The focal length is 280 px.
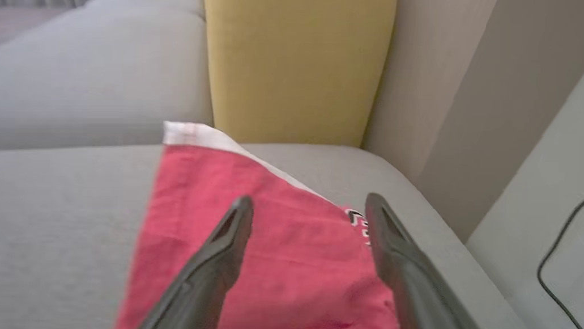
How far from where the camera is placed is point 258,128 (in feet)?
1.704

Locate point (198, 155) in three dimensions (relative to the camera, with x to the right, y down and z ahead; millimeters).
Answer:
(-55, -5, 169)

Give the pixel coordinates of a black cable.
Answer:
(569, 220)

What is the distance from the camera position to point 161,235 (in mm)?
146

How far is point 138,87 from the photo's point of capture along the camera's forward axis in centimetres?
57.1

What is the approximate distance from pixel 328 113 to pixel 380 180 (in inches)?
7.46

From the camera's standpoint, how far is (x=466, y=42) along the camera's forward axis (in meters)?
0.359

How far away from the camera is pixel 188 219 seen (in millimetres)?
152

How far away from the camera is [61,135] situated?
1.584ft

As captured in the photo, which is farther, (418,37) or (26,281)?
(418,37)

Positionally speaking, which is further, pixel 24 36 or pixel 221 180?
pixel 24 36

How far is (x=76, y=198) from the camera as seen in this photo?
279mm

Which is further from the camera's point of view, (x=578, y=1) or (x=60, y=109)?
(x=60, y=109)

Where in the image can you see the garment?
(282, 273)

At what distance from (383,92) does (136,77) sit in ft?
1.641

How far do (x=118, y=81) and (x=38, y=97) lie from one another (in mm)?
130

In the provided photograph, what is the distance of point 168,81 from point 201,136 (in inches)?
20.67

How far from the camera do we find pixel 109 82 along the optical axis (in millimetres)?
559

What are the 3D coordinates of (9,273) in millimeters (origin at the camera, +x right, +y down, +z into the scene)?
(-216, 83, 207)
